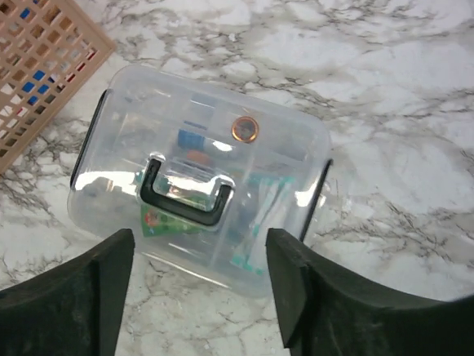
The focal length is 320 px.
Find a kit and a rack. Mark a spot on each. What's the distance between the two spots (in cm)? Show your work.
Kit: at (197, 185), depth ≈ 28.6 cm
Rack: at (9, 79), depth ≈ 36.9 cm
Gap across the image ≈ 25.6 cm
Depth gap = 36.9 - 28.6 = 8.3 cm
Straight-line distance = √(gap across the image² + depth gap²) = √(25.6² + 8.3²) = 26.9 cm
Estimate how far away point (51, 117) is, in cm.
46.3
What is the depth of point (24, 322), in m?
0.061
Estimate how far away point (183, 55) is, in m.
0.439
